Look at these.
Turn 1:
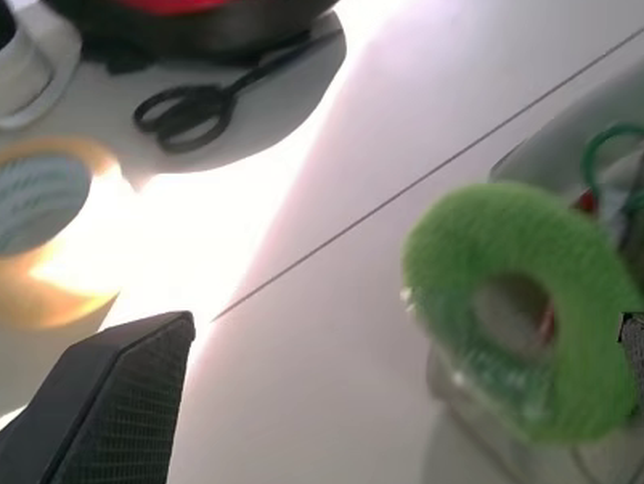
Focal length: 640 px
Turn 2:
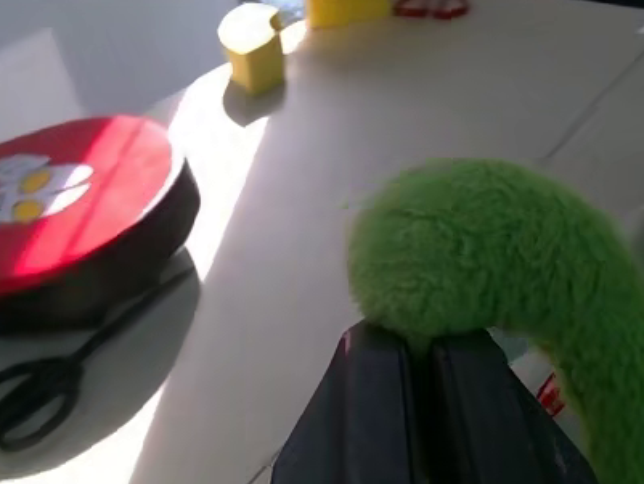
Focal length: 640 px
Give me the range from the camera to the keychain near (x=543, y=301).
Around 85 mm.

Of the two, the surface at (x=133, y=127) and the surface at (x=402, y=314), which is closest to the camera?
Closer: the surface at (x=402, y=314)

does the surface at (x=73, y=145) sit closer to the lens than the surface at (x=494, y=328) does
no

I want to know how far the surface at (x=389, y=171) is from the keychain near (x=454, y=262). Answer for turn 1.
The distance is about 219 mm.

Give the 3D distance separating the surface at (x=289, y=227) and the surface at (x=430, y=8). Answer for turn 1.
Around 226 mm, point to point.

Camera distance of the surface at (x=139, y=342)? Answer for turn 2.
403 mm.

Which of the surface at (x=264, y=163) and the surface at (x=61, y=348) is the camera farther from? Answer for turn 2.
The more distant is the surface at (x=264, y=163).

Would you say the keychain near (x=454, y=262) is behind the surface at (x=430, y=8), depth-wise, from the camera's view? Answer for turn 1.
no

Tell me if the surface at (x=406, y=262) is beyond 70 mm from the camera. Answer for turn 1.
yes

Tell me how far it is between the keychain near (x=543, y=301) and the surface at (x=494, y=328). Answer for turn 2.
roughly 8 mm

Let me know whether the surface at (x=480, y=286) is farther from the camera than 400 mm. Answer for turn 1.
no

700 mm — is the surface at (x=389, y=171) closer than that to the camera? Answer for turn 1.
yes

